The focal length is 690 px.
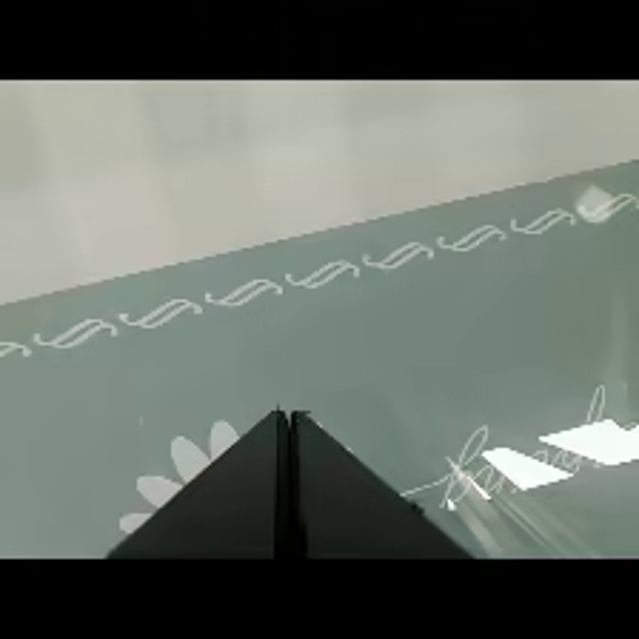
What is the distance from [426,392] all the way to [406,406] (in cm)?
1.1

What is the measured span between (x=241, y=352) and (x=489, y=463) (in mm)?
138

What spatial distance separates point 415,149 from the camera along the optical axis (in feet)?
0.956

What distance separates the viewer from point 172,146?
10.54 inches

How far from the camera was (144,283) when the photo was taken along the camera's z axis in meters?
0.278

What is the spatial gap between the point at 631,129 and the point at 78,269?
0.825 ft

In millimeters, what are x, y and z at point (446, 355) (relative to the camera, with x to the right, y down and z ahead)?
(69, 11, 318)

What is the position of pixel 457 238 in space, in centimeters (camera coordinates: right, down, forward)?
(7.1, -4.1, 30.5)

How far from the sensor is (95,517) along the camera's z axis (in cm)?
29.7

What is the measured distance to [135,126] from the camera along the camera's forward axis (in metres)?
0.263

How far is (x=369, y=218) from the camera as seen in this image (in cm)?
29.4

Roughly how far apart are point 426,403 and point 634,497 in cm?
13.6

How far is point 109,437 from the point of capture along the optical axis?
29.0 centimetres

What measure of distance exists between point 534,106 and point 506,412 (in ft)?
0.464

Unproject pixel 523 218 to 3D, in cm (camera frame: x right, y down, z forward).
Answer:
(10.2, -5.1, 31.1)

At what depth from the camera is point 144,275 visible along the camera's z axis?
27.7cm

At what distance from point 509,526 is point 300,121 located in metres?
0.225

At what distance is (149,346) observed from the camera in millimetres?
285
